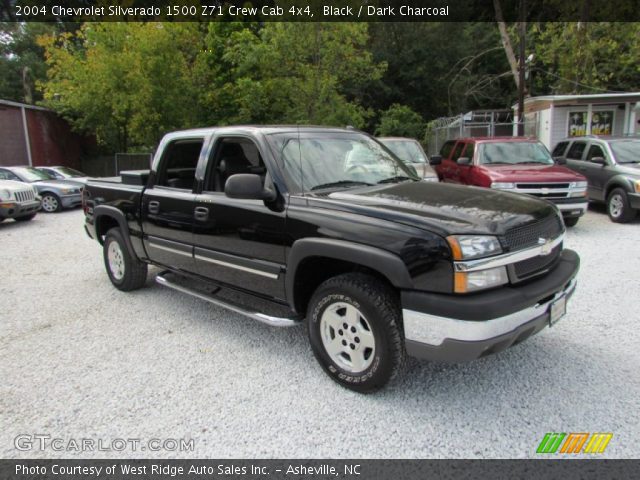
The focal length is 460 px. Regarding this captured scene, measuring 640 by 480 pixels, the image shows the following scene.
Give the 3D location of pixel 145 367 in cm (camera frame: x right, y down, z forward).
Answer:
(-143, 105, 379)

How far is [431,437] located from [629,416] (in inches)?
51.0

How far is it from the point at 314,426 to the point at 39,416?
1.88 m

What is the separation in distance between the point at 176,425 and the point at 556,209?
3191 millimetres

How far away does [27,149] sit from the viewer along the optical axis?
21219 millimetres

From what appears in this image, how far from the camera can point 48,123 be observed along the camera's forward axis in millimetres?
22609

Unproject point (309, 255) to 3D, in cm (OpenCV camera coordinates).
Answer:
(-7, 11, 326)

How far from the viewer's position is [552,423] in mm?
2908

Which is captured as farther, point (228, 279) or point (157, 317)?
point (157, 317)

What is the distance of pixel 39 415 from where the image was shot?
3.15 meters

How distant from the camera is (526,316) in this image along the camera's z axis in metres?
2.86

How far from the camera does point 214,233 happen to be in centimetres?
407

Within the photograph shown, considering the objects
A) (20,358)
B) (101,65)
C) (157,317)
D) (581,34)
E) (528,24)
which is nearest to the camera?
(20,358)

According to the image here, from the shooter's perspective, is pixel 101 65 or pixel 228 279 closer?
pixel 228 279

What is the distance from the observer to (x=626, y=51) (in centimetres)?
2280

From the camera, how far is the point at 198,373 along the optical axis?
12.1 ft

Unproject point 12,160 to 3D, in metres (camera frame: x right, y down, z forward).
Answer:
(-13.75, -3.55, 20.62)

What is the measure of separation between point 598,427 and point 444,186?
2052mm

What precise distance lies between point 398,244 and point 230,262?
1.69m

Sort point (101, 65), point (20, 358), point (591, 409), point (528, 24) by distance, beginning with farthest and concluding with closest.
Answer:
point (528, 24) > point (101, 65) > point (20, 358) > point (591, 409)

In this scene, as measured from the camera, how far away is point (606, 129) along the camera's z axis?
17.8 metres

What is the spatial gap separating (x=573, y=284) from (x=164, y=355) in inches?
133

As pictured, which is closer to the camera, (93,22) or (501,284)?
(501,284)
